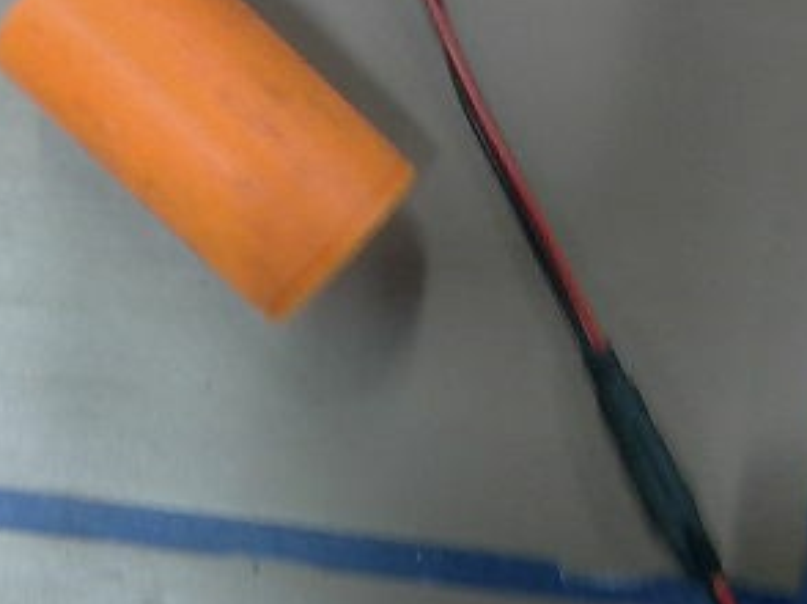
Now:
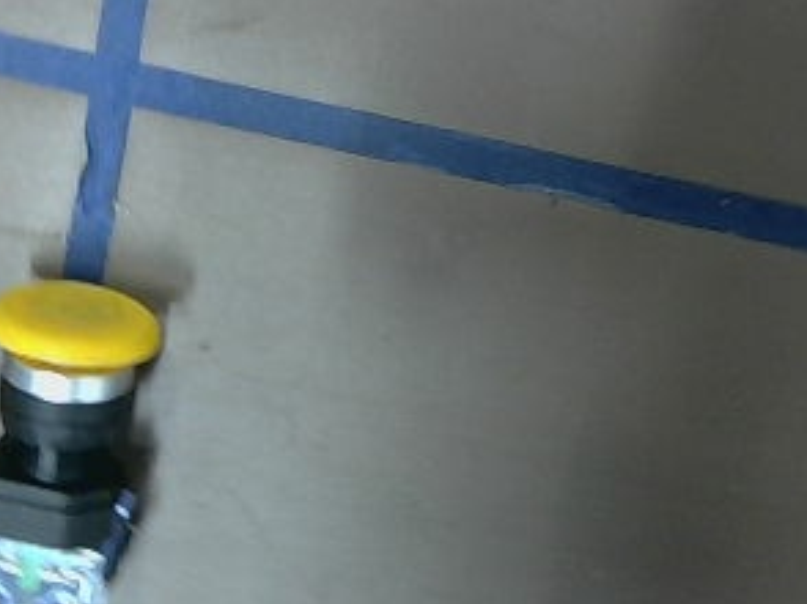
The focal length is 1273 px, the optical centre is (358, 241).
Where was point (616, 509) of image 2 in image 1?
out of view
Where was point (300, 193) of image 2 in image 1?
[8, 579]
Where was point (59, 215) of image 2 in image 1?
out of view
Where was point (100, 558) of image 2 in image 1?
out of view
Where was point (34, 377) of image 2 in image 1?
out of view
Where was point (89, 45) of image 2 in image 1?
out of view
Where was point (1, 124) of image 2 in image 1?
out of view
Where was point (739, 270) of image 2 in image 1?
out of view
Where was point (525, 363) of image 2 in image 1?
out of view
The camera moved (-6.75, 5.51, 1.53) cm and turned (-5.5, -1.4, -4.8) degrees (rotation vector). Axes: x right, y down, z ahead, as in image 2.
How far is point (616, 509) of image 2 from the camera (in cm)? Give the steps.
Match in image 1: out of view, so can't triangulate
Depth by eye: about 30.8 cm
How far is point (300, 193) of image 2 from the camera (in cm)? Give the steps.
Match in image 1: (8, 579)
Lens distortion: small
Corrected for the turn = (8, 579) rotated by (5.5, 1.4, 4.8) degrees = (26, 421)
Parallax in x = 26 - 300 = -274 px
Pixels from centre = 26 - 358 = -332 px
Depth = (focal length * move right - pixels from centre * move ahead) / parallax = (1273 * (-6.75) - (-332) * 1.53) / (-274) = (-8592.75 - (-507.96)) / (-274) = -8084.79 / (-274) = 29.5 cm
